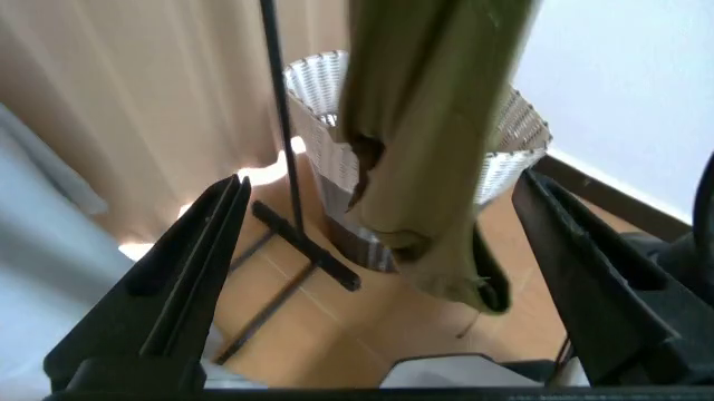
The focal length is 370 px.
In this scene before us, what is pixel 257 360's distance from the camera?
30.60 inches

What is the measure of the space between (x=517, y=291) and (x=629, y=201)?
0.482 meters

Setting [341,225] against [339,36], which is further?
[339,36]

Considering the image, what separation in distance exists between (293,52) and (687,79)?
94.3cm

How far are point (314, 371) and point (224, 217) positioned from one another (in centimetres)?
74.6

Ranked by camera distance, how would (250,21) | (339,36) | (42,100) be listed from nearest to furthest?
(42,100) → (250,21) → (339,36)

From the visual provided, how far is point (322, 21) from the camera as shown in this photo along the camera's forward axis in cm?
93.6

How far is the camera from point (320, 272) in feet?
2.991

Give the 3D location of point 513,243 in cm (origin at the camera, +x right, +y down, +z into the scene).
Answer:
(45.9, 11.8, 100.8)

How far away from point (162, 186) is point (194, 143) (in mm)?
129

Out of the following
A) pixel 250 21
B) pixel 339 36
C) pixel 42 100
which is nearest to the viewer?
pixel 42 100

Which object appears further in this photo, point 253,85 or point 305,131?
point 253,85

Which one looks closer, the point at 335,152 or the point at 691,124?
the point at 335,152

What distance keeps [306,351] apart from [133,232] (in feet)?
1.637

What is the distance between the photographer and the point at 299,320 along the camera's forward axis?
0.836 metres

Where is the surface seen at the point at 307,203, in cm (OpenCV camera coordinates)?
(-12.2, 0.5, 101.6)

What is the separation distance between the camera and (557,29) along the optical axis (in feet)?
3.053

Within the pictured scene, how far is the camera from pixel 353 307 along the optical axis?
2.829ft

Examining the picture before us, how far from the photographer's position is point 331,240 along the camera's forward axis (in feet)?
3.060

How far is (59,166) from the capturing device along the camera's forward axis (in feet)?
2.035

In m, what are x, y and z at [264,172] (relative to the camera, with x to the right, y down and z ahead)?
(-0.256, -0.088, 1.077)

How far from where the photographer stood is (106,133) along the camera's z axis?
685 mm

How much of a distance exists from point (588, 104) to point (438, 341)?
76.9cm
